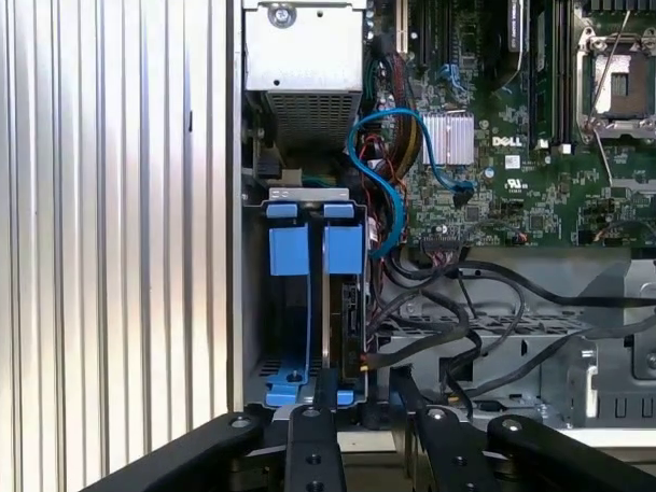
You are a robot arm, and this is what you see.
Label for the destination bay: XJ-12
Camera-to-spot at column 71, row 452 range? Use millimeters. 380 millimeters
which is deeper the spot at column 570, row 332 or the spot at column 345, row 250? the spot at column 570, row 332
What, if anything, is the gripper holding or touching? The gripper's fingers reach to the lower edge of the open computer case, but it isn't clear whether they are holding anything.
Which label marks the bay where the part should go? The part should go in the bay labelled XJ-12.
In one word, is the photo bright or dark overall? Bright
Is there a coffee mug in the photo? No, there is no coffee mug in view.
